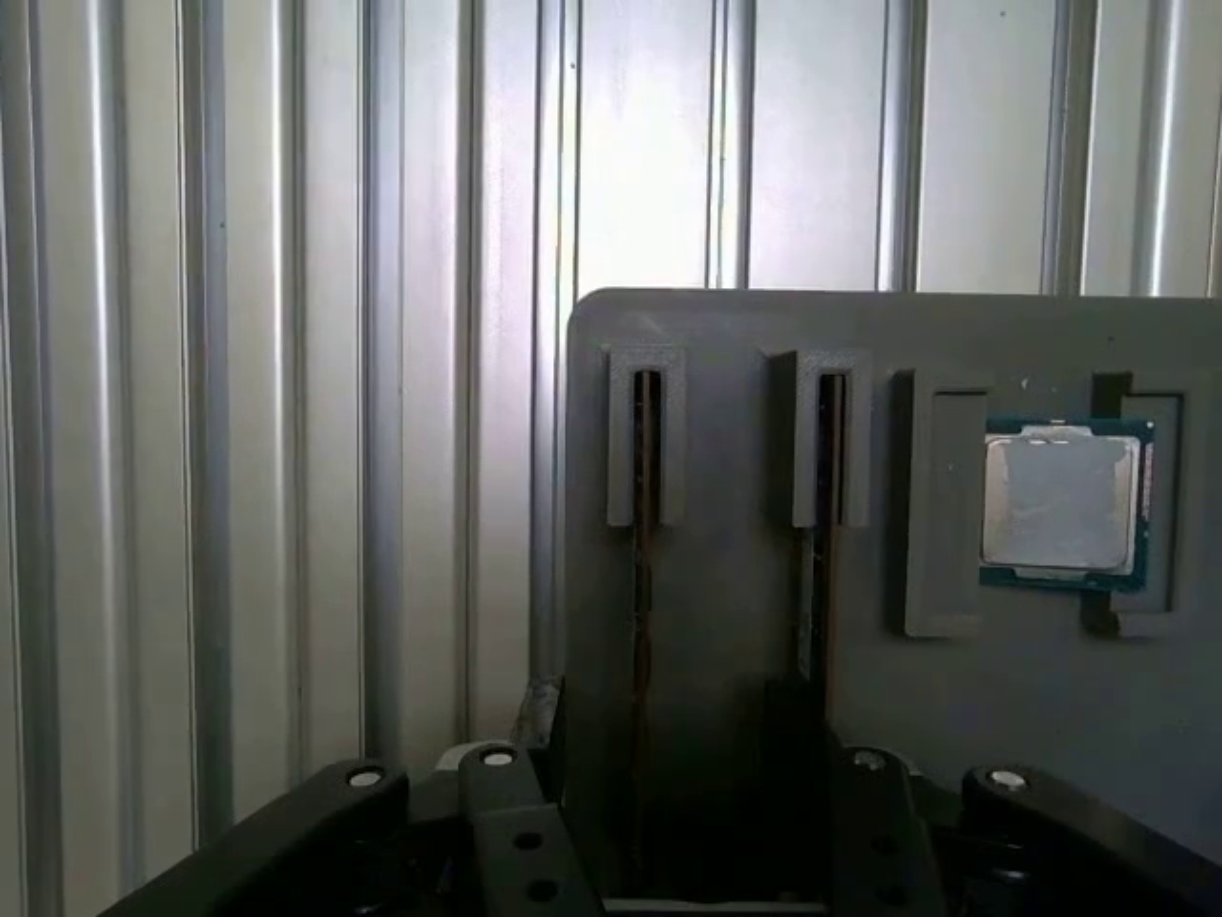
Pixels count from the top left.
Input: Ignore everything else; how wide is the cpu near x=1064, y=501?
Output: Close to 1.3 inches.
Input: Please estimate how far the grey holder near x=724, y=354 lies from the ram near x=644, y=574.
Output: It comes to 2.0 inches.
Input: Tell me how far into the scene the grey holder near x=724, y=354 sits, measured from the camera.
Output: It's roughly 6.6 inches from the lens.
